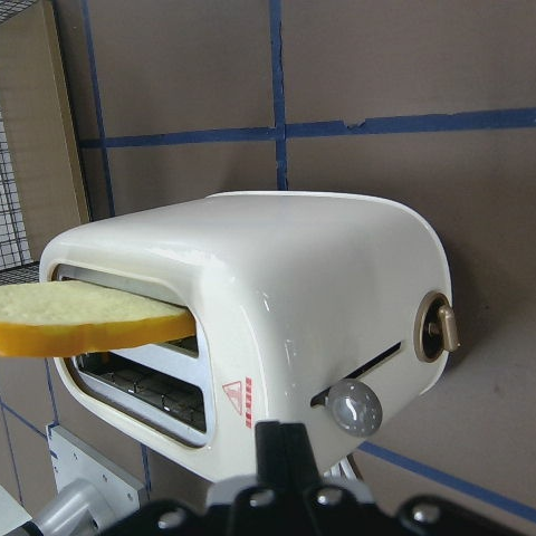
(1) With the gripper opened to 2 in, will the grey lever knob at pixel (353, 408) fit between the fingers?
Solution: yes
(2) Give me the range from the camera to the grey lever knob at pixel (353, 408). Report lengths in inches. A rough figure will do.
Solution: 8 in
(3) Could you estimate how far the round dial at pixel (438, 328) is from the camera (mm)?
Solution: 285 mm
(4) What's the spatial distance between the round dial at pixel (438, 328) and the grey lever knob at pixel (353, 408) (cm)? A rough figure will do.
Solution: 10 cm
